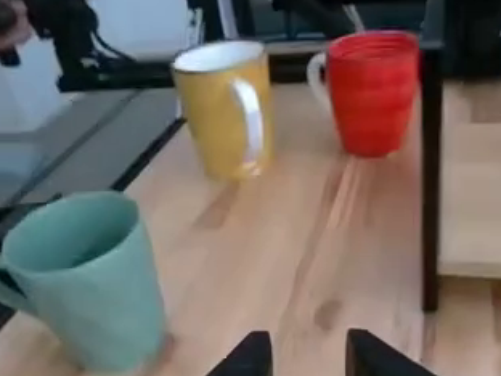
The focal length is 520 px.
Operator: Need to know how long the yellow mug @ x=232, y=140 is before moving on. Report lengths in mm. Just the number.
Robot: 136
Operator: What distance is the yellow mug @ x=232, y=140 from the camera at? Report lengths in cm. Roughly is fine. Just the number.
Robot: 50
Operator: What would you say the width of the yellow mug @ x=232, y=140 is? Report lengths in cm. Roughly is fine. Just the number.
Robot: 8
